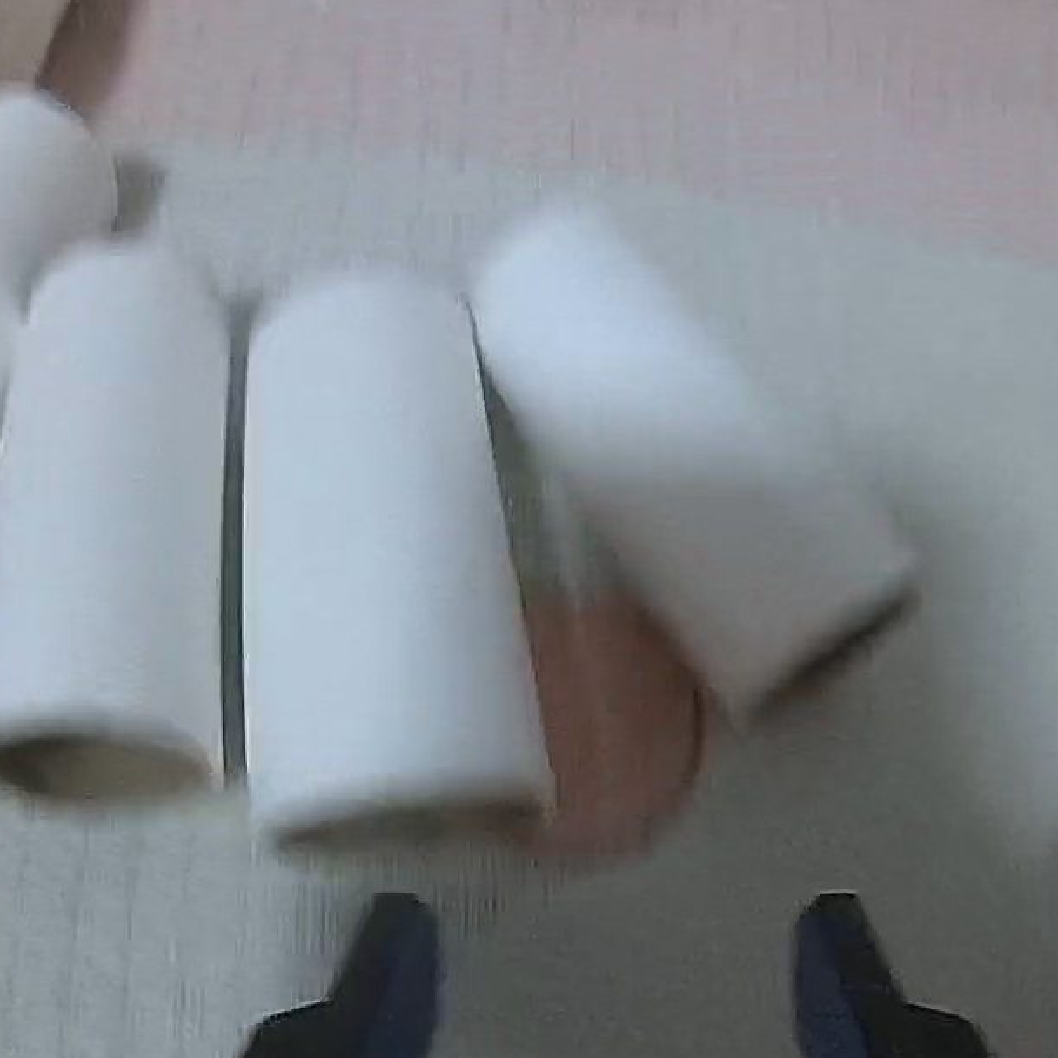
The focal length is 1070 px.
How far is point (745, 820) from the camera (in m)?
0.20
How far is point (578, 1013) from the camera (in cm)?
17.9
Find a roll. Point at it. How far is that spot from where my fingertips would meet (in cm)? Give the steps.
Where the fingertips would meet: pixel (634, 923), depth ≈ 13.1 cm
Roll: pixel (463, 752), depth ≈ 17.4 cm
Forward = object depth - fingertip depth = 17.4 - 13.1 = 4.3 cm
Right of the fingertips ≈ -2.8 cm
Down from the fingertips ≈ -1.7 cm
Straight-line distance = √(forward² + right² + down²) = √(4.3² + (-2.8)² + (-1.7)²) = 5.4 cm
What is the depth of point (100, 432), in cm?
17.6
